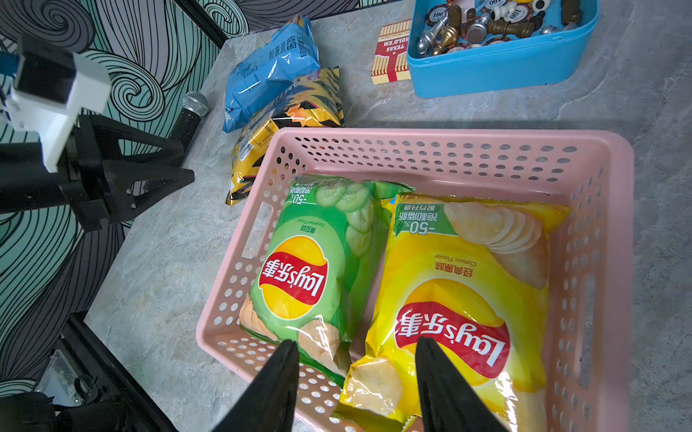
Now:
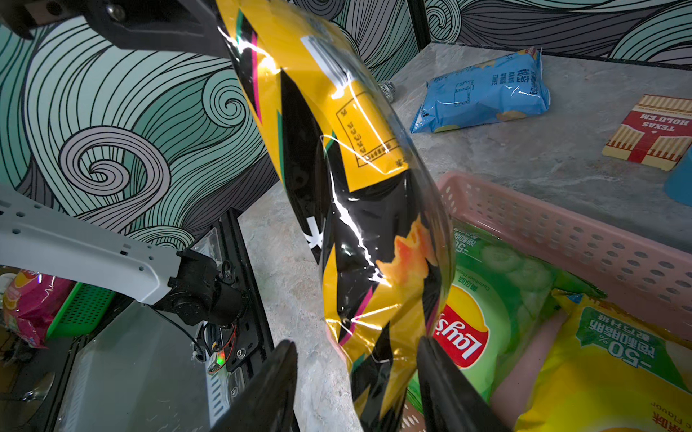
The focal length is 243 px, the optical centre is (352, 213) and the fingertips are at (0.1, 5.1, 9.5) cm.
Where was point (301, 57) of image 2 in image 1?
out of view
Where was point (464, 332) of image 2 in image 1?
[310, 273]
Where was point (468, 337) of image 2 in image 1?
[313, 275]
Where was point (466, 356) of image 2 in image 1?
[315, 293]
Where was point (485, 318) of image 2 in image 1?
[323, 252]
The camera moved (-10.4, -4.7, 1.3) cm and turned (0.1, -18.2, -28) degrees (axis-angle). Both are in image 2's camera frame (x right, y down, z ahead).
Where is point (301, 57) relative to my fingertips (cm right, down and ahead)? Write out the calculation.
Same point in image 1: out of view, so can't triangulate
Estimated depth ≈ 9.8 cm
Right of the camera ≈ -2.0 cm
Down from the camera ≈ -5.9 cm
Offset = (right, down, depth) - fingertips = (-2.0, -5.9, 9.8) - (0.1, 5.1, 9.5) = (-2.1, -11.0, 0.3) cm
If I closed now, would that point be between the fingertips? no
